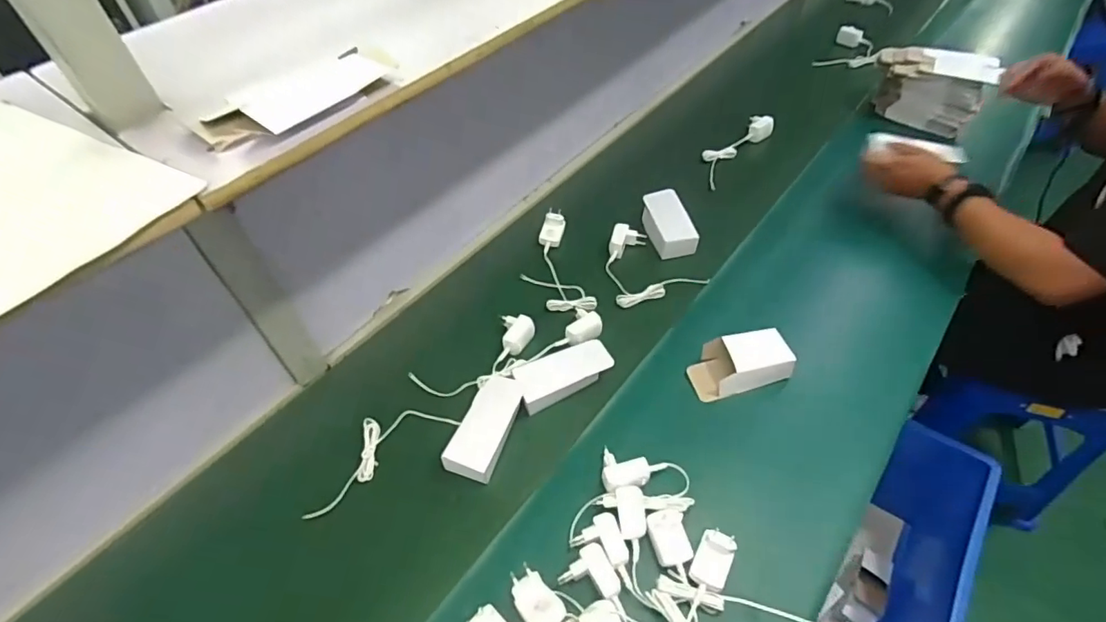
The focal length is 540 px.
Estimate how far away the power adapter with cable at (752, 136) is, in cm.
119.1
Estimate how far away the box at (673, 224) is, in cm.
101.8
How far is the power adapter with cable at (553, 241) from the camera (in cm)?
96.4
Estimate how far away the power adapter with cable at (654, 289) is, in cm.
96.2
